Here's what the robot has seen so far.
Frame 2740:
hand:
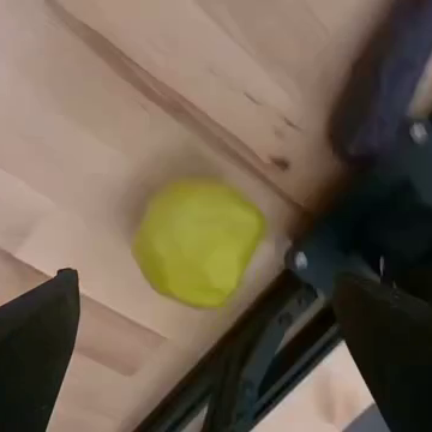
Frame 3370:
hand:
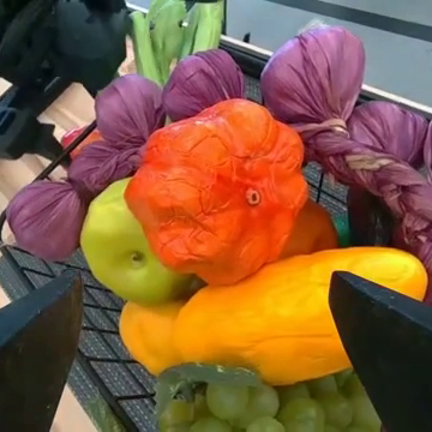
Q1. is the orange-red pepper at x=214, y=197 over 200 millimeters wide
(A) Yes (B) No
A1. B

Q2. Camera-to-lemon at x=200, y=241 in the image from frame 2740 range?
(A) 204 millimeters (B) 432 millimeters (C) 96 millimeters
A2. A

